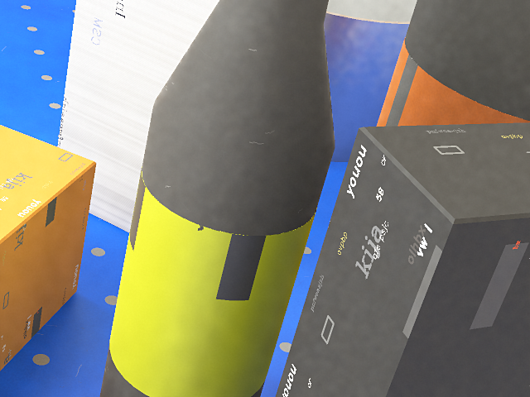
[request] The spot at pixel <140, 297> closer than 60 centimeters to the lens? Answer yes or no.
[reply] yes
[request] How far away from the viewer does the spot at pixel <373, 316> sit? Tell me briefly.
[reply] The depth of the spot at pixel <373, 316> is 24.1 centimeters.
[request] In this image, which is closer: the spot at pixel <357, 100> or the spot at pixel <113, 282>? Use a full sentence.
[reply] Of the spot at pixel <357, 100> and the spot at pixel <113, 282>, the shallower in depth is the spot at pixel <113, 282>.
